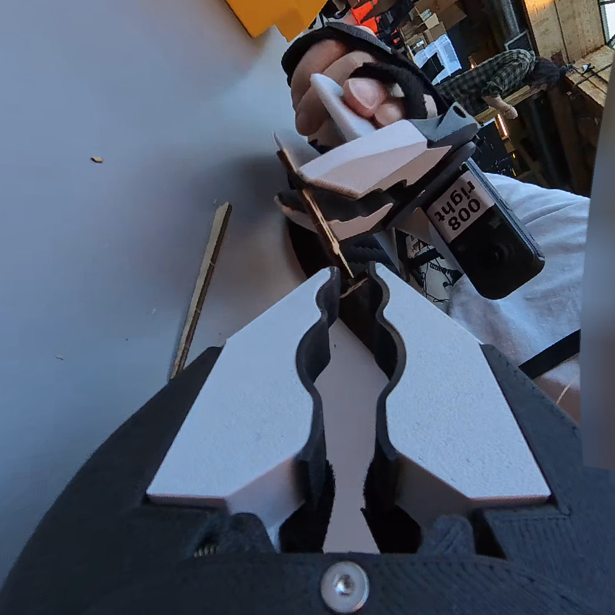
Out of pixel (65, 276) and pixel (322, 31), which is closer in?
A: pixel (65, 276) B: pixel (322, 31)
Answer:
A: pixel (65, 276)
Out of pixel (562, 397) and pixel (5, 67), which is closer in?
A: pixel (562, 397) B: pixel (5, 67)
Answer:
B: pixel (5, 67)
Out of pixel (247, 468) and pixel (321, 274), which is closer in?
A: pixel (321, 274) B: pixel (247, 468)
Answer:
B: pixel (247, 468)
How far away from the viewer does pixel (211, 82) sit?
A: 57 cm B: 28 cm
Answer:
B: 28 cm
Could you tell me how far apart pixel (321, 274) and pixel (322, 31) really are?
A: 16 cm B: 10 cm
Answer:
A: 16 cm
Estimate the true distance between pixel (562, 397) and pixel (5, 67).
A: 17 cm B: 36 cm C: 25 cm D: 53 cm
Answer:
B: 36 cm
